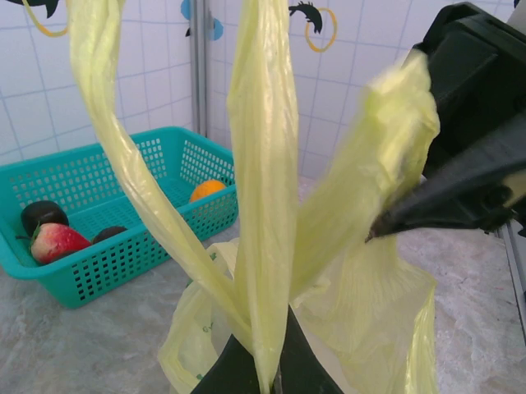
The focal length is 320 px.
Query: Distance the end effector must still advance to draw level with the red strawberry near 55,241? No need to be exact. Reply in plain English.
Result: The forward offset of the red strawberry near 55,241 from the gripper's fingertips along the gripper's axis is 0.28 m.
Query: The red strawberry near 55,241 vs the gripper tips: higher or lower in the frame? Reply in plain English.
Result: In the frame, the red strawberry near 55,241 appears higher than the gripper tips.
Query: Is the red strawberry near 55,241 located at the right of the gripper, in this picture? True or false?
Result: False.
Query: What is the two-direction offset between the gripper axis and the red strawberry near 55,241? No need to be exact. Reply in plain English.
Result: The alignment correction needed for the red strawberry near 55,241 in gripper coordinates is 0.28 m to the left and 0.17 m down.
